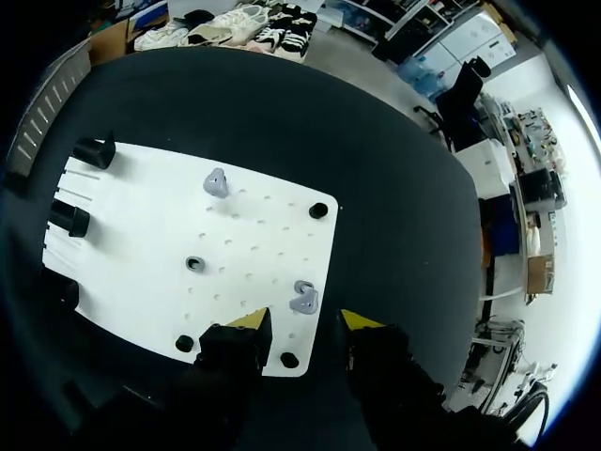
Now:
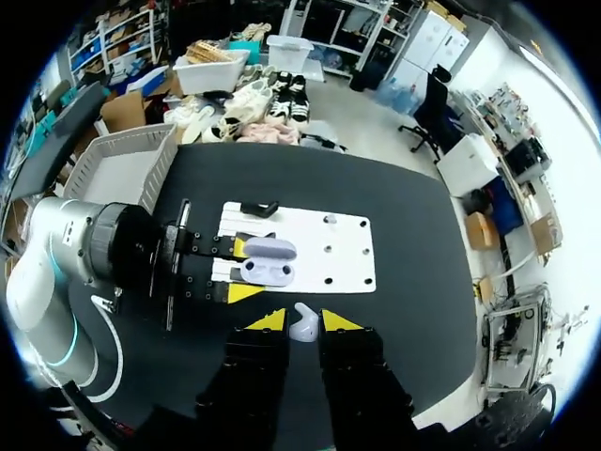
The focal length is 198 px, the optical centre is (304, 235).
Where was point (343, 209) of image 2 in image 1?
[279, 166]
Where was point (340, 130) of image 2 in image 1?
hidden
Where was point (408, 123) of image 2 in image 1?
[426, 106]
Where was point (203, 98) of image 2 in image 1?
[183, 21]
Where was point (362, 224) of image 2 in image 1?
[318, 210]
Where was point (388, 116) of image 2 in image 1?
[406, 92]
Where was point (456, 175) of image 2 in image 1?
hidden
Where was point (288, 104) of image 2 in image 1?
[281, 32]
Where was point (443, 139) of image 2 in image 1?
[460, 135]
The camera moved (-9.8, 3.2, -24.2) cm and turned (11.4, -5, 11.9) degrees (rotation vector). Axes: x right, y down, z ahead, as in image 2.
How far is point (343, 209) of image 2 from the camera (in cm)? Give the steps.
Same point in image 1: (279, 166)
Lens distortion: small
Corrected for the turn = (279, 166) rotated by (-11.4, 5, -11.9) degrees = (288, 212)
Shift in x = 288 − 343 = -55 px
Pixels from centre = 288 − 304 = -16 px
Depth = (focal length × move right − pixels from centre × move ahead) ÷ shift = (198 × (-9.8) − (-16) × (-24.2)) ÷ (-55) = (-1940.4 − 387.2) ÷ (-55) = -2327.6 ÷ (-55) = 42.3 cm
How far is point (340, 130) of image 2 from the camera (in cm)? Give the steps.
Same point in image 1: hidden, so can't triangulate
Estimated depth ≈ 174.1 cm
